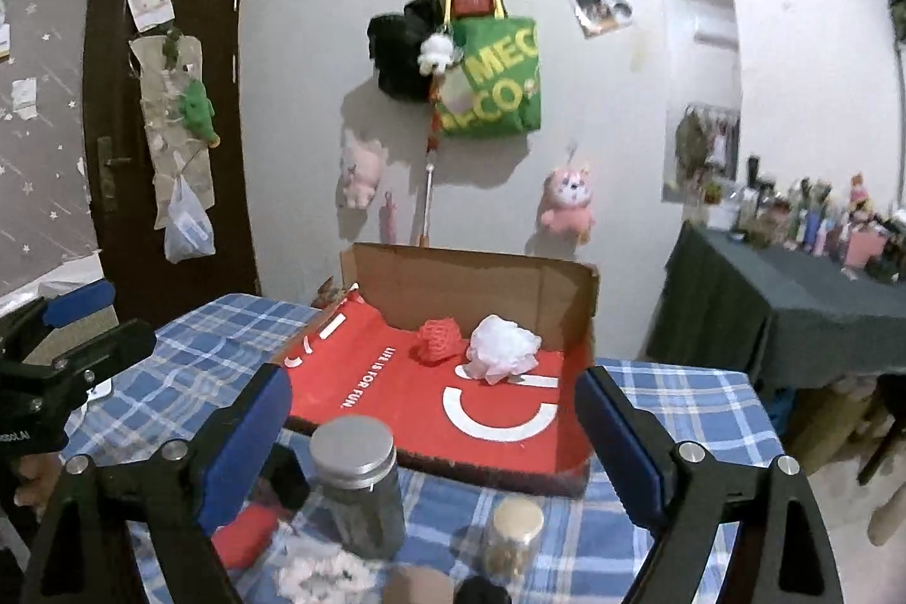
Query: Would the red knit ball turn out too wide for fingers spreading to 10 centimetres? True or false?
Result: false
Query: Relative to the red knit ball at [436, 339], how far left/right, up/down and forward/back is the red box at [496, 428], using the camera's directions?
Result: right by 6.5 centimetres / down by 8.5 centimetres / back by 9.2 centimetres
